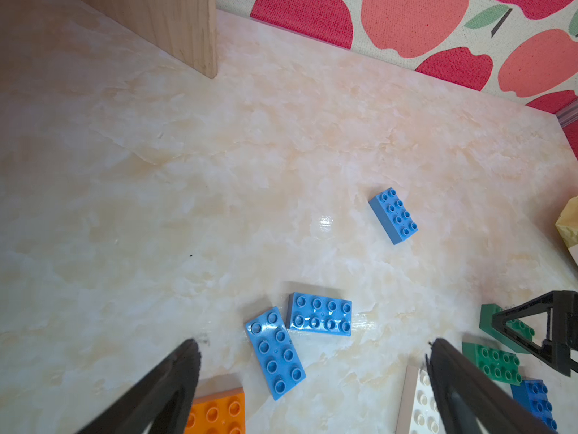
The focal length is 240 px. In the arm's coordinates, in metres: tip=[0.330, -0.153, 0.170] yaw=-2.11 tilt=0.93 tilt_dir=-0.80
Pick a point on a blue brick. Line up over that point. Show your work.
Blue brick: at (276, 354)
Spot straight below the gripper: (266, 337)
Offset right in the picture: about 0.010 m
Offset up in the picture: about -0.013 m
Picture right, in the arm's axes = (cos(yaw), sin(yaw)) = (cos(-2.11), sin(-2.11)) = (-0.513, -0.858)
Picture up, in the arm's axes = (-sin(yaw), cos(yaw)) = (0.858, -0.513)
Move = offset right * picture right + offset up * picture up = 0.010 * (-0.513, -0.858) + (-0.013) * (0.858, -0.513) = (-0.016, -0.002) m
Goal = tip + move = (0.330, -0.153) + (-0.016, -0.002) = (0.314, -0.155) m
Distance to move = sqrt((-0.016)^2 + (-0.002)^2) = 0.016 m
Lined up to begin with (within 0.02 m)? 0.016 < 0.02, so yes
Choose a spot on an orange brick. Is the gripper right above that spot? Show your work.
Orange brick: at (216, 416)
Spot straight below the gripper: (266, 337)
Offset right in the picture: about -0.034 m
Offset up in the picture: about -0.052 m
Picture right, in the arm's axes = (cos(yaw), sin(yaw)) = (cos(-2.11), sin(-2.11)) = (-0.513, -0.858)
Picture up, in the arm's axes = (-sin(yaw), cos(yaw)) = (0.858, -0.513)
Move = offset right * picture right + offset up * picture up = -0.034 * (-0.513, -0.858) + (-0.052) * (0.858, -0.513) = (-0.027, 0.056) m
Goal = tip + move = (0.330, -0.153) + (-0.027, 0.056) = (0.303, -0.097) m
Distance to move = sqrt((-0.027)^2 + 0.056^2) = 0.062 m
Lined up (within 0.02 m)? 0.062 >= 0.02, so no
